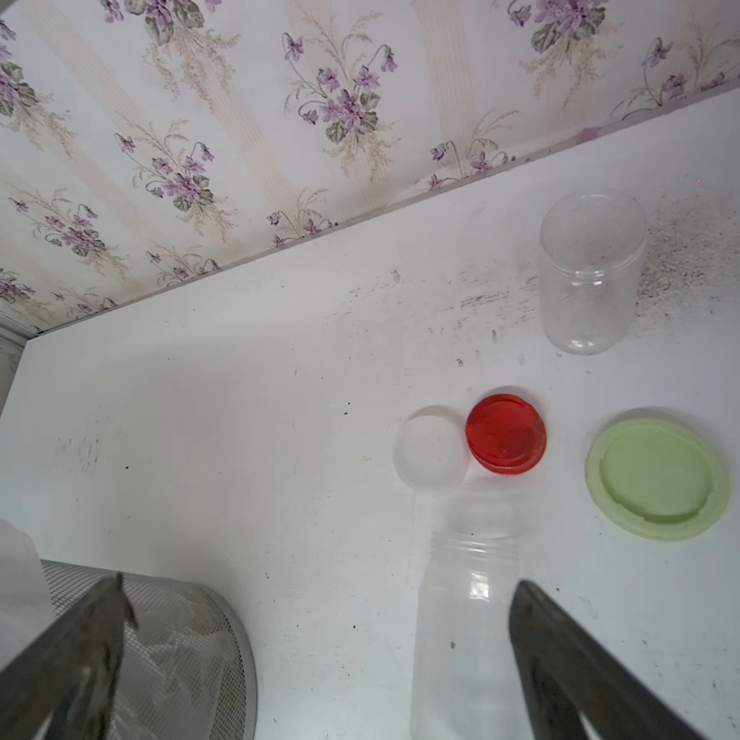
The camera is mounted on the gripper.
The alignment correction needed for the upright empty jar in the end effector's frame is 181 mm to the right and 16 mm up.
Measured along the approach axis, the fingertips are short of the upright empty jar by 210 mm.
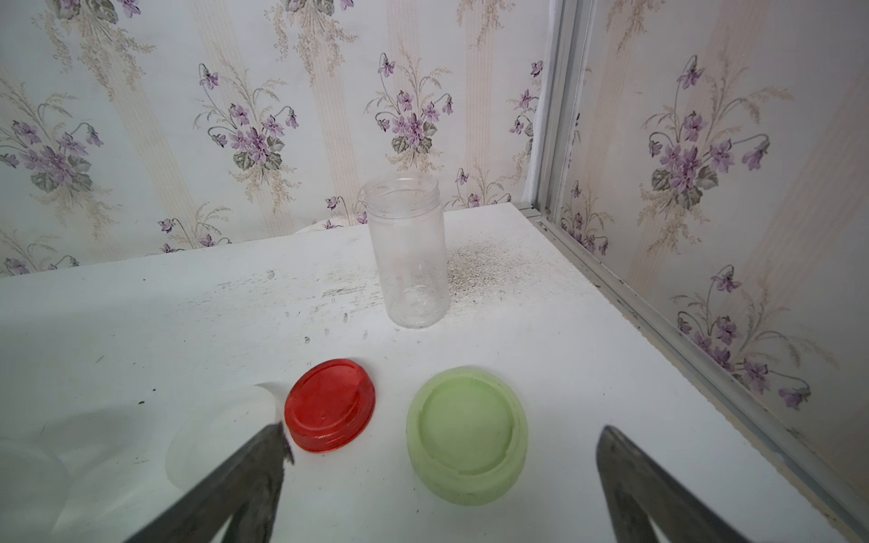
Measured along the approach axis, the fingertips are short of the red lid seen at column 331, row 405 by 90 mm.
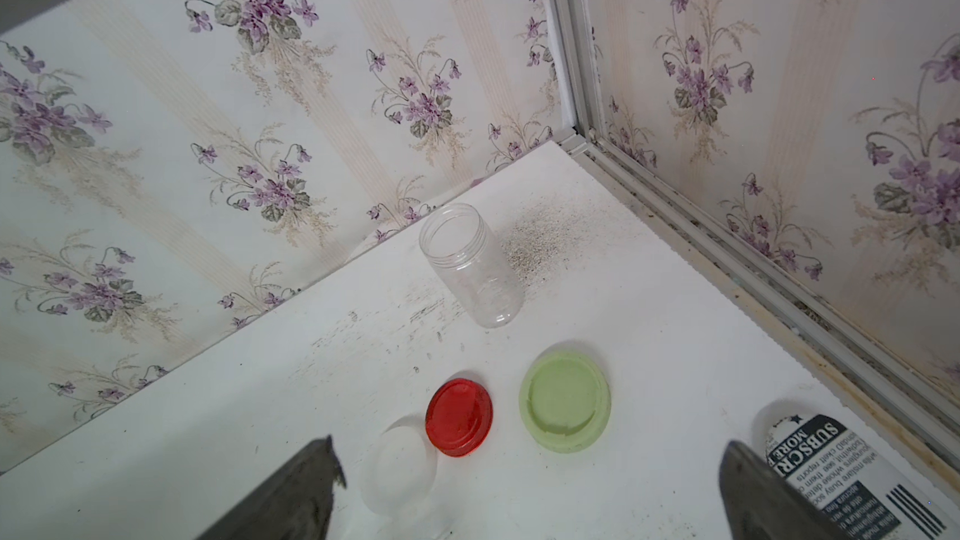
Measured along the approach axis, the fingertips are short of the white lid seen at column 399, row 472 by 154 mm.
